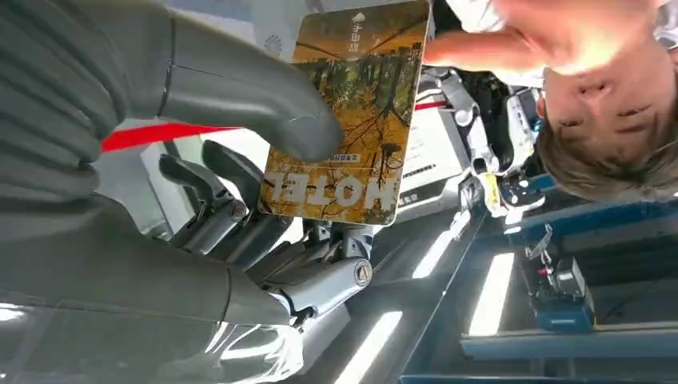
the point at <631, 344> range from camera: 177.1 centimetres
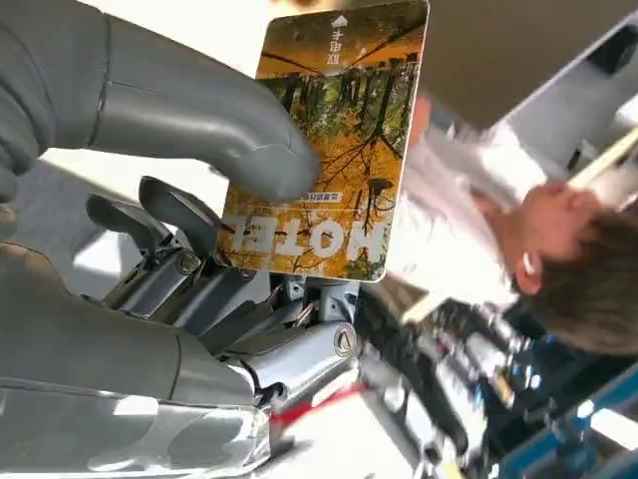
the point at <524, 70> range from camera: 31.8 centimetres
